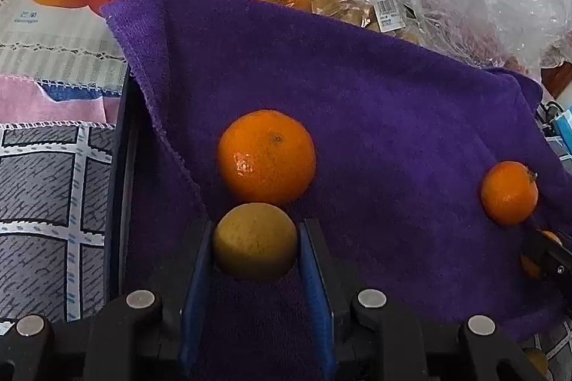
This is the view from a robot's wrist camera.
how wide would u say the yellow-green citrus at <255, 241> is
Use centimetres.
2.5
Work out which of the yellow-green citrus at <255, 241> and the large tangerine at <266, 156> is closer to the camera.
yellow-green citrus
